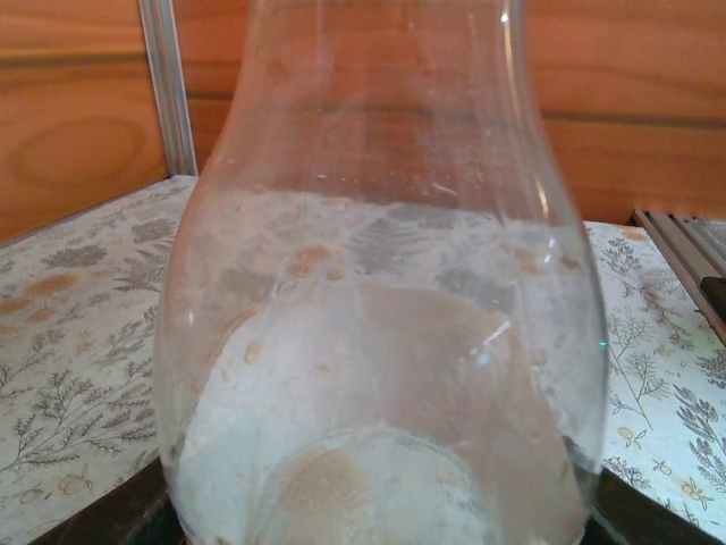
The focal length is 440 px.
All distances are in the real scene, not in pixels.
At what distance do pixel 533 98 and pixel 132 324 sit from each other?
1.780 feet

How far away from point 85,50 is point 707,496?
31.00 inches

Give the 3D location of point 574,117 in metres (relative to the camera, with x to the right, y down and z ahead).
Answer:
(0.280, -0.204, 0.583)

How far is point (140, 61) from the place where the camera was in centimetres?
68.2

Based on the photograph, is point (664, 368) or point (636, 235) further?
point (636, 235)

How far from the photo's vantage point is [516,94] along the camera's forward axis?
22.75 inches

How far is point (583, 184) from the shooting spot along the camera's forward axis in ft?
2.03

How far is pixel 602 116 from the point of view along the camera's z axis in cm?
57.5

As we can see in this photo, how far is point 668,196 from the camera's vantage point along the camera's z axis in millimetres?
600

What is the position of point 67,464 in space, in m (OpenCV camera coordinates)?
(-0.164, 0.107, 0.242)

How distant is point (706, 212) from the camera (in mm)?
598

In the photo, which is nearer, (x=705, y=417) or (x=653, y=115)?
(x=705, y=417)

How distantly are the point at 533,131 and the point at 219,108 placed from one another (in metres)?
0.49

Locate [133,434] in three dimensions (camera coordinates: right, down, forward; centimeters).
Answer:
(-13.8, 9.7, 26.2)

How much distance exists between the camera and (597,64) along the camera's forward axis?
0.55 meters

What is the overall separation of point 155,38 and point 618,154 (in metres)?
0.70

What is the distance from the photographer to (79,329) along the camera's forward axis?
35.3 centimetres

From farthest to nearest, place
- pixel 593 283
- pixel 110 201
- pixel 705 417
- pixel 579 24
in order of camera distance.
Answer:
pixel 110 201 → pixel 579 24 → pixel 593 283 → pixel 705 417

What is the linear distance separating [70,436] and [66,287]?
0.660ft

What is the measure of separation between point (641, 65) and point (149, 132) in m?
0.72

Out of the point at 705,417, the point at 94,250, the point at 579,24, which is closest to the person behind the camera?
the point at 705,417

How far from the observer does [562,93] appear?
57.5cm

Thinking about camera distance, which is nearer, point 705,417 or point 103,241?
point 705,417
